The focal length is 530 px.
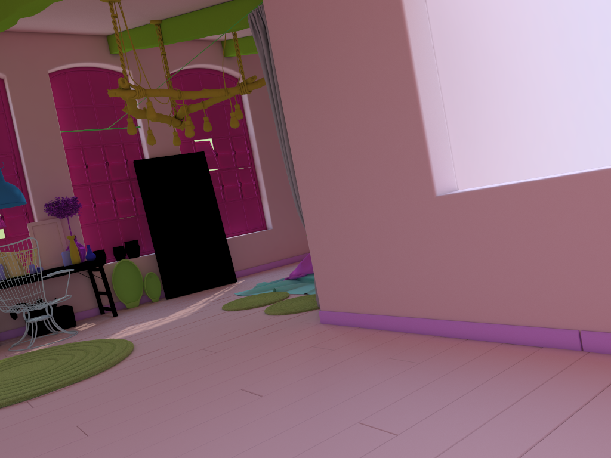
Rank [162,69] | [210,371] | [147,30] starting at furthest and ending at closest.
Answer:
[162,69] → [147,30] → [210,371]

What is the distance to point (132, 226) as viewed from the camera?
8.36m

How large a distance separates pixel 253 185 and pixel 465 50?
633 cm

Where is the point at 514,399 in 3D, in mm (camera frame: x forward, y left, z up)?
(2355, -928, -734)

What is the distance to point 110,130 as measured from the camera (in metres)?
8.25

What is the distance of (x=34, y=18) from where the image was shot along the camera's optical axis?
622 centimetres

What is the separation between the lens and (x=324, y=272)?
4392mm

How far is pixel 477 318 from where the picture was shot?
328 centimetres

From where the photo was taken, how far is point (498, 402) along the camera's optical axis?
2.35 m

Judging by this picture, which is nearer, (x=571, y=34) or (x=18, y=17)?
(x=18, y=17)

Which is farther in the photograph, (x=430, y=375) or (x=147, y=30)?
(x=147, y=30)

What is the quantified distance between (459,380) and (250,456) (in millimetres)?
1127

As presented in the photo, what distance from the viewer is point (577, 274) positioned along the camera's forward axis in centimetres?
274

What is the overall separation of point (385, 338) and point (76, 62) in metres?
6.56

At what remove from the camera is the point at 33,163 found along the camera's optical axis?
736 cm

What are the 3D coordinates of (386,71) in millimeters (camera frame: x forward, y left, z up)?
(3486, -537, 1080)

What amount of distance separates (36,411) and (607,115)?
215 inches

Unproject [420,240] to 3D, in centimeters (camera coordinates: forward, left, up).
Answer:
(352, -77, -4)

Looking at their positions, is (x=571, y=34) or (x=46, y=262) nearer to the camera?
(x=571, y=34)

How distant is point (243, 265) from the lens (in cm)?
927

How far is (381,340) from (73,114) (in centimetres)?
638

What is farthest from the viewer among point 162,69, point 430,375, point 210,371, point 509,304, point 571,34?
point 162,69

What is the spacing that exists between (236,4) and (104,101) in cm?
385
